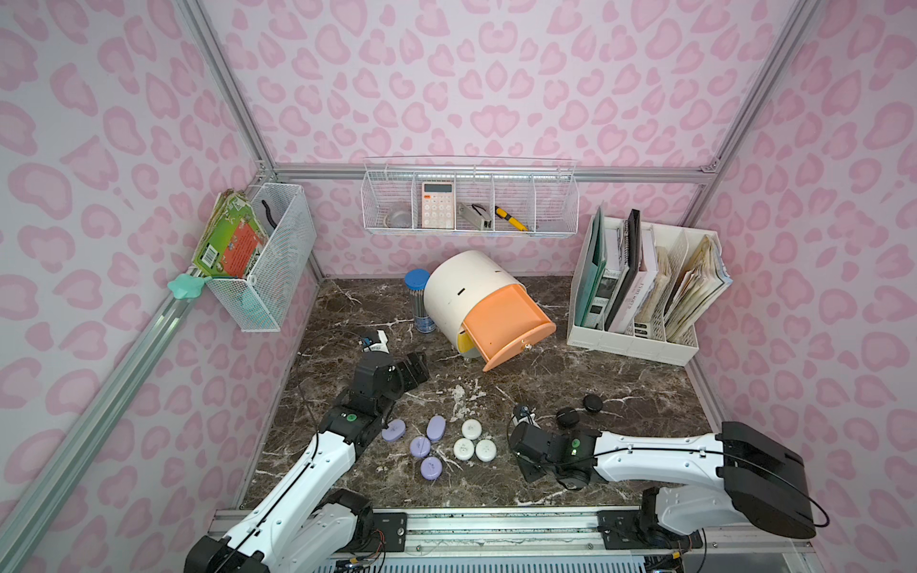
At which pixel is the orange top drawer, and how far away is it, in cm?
(502, 323), 88.0 cm
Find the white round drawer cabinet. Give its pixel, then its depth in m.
(456, 282), 0.931 m
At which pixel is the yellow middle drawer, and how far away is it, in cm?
(464, 343), 88.6 cm
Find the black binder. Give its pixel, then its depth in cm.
(634, 220), 93.0 cm
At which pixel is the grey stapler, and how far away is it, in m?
(480, 222), 0.912 m
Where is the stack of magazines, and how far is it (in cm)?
(705, 274), 86.2 cm
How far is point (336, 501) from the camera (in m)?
0.65
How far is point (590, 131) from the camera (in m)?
0.91
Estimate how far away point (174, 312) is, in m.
0.63
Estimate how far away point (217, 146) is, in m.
0.80
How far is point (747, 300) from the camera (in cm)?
90.5
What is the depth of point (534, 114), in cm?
88.0
